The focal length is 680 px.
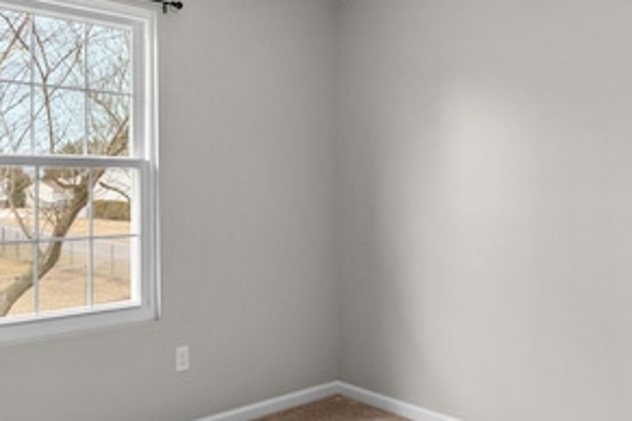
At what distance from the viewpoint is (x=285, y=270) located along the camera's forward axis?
3943 millimetres

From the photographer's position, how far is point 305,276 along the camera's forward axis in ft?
13.3

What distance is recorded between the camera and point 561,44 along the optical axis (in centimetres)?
318

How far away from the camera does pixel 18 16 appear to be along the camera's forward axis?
2857 mm

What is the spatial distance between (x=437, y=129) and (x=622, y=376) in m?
1.46

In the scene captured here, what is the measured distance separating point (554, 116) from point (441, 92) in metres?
0.64

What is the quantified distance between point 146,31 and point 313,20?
1.17 metres

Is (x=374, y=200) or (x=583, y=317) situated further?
(x=374, y=200)

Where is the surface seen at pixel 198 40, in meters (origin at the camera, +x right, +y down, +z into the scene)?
(-0.62, -0.89, 3.47)

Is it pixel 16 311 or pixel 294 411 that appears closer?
pixel 16 311

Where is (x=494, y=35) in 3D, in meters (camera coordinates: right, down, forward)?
(0.86, -0.87, 3.43)

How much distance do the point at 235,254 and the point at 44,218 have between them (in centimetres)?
108

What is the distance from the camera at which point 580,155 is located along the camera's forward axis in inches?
124

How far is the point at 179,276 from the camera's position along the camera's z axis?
3.43 m

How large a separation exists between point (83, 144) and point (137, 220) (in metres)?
0.47

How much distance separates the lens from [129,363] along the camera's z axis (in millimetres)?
3223

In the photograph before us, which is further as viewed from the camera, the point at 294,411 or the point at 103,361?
the point at 294,411

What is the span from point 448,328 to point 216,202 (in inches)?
54.9

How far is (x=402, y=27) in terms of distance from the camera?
383 centimetres

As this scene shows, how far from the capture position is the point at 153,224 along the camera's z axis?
3.32 metres

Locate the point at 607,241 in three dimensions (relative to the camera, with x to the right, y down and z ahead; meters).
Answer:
(1.24, 0.13, 3.08)
